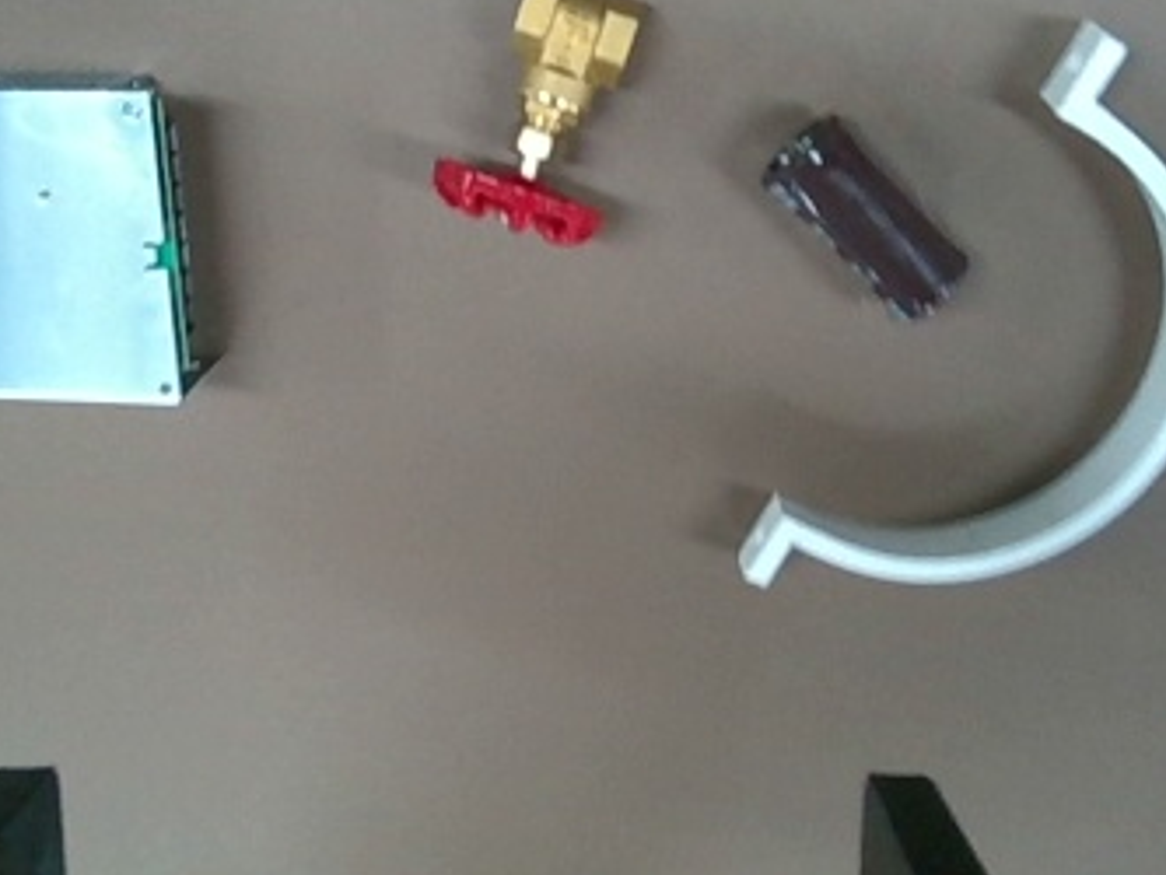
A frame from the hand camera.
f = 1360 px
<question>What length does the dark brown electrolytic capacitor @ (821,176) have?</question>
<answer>about 66 mm</answer>
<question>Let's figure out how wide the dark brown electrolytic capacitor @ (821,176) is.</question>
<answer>about 27 mm</answer>
